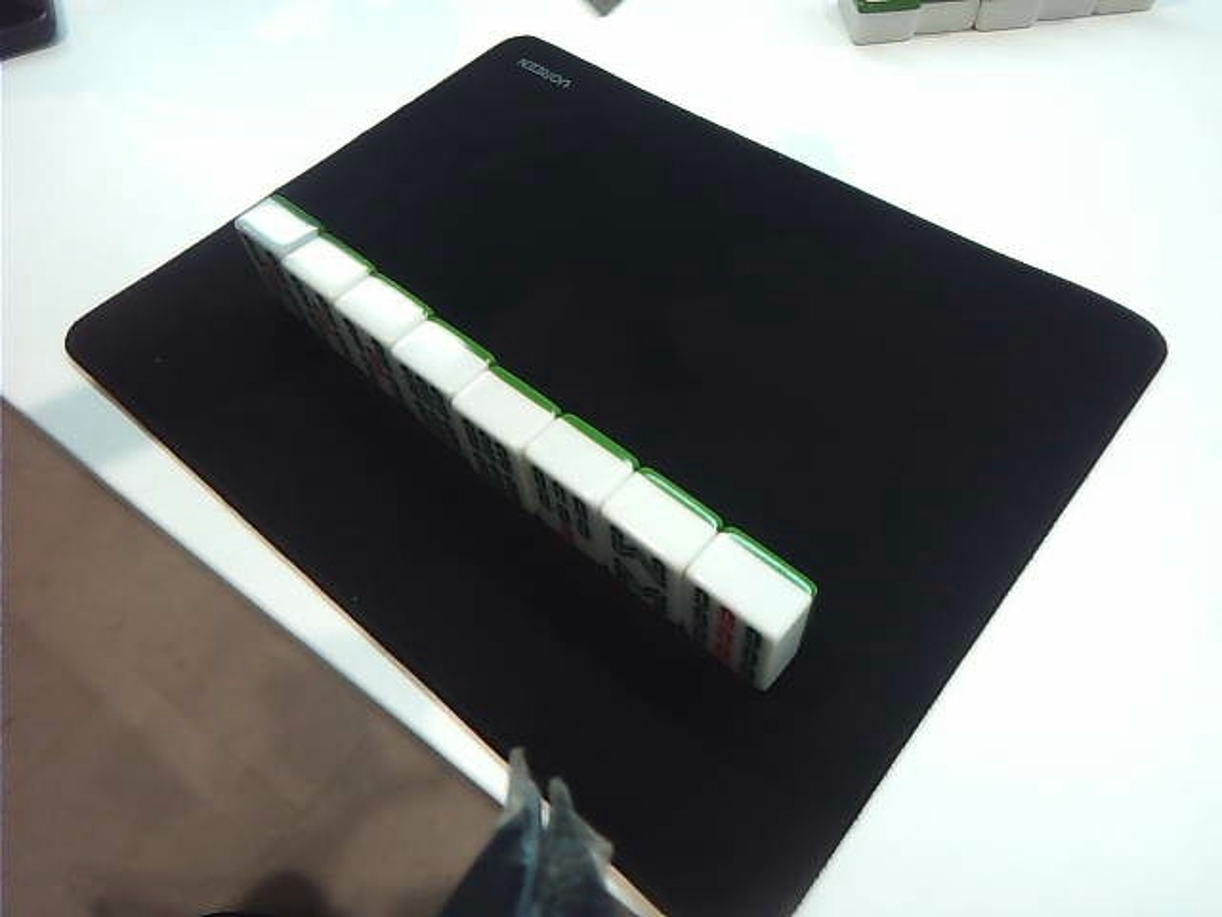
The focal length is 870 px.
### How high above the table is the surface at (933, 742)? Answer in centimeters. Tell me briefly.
It's 0.0 cm up.

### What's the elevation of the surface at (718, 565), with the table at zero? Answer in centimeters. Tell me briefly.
It's 4.8 cm up.

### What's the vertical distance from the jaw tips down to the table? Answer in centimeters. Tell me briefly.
The drop is 17.2 cm.

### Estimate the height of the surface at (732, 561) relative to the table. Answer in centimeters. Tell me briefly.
Its height is 4.8 cm.

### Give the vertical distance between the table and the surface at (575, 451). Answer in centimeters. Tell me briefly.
It's 4.8 cm up.

